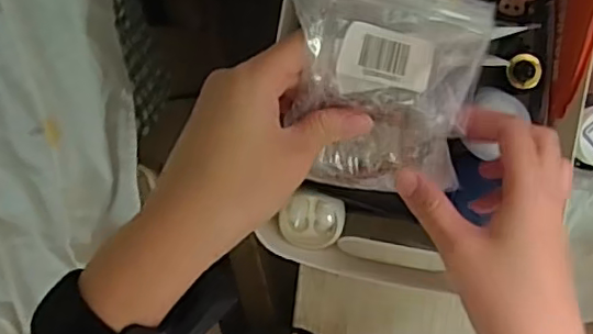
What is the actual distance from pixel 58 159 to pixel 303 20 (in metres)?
0.441

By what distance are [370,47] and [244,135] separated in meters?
0.083

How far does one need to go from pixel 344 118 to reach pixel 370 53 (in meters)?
0.038

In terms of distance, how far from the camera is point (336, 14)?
0.322 metres

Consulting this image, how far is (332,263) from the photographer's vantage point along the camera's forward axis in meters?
0.442

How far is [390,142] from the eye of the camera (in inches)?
13.85

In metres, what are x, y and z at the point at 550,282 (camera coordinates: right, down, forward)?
(0.119, 0.053, 0.290)

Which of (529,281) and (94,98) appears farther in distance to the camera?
(94,98)

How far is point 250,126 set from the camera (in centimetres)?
30.8

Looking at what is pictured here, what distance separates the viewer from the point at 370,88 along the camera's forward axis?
0.330 metres

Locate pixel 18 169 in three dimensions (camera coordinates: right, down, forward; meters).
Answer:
(-0.284, -0.001, 0.709)

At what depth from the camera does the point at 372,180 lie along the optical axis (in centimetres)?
36.6

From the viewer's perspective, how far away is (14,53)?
0.695 m

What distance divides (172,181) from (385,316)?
290 mm

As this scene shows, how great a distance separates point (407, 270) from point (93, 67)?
39.4 centimetres

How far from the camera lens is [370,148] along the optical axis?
0.355 meters

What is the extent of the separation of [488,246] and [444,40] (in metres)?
0.113

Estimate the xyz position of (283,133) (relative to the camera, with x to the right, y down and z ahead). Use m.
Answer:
(-0.005, -0.018, 0.321)

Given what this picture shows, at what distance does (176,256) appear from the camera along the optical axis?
0.303 metres

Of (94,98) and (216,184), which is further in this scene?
(94,98)
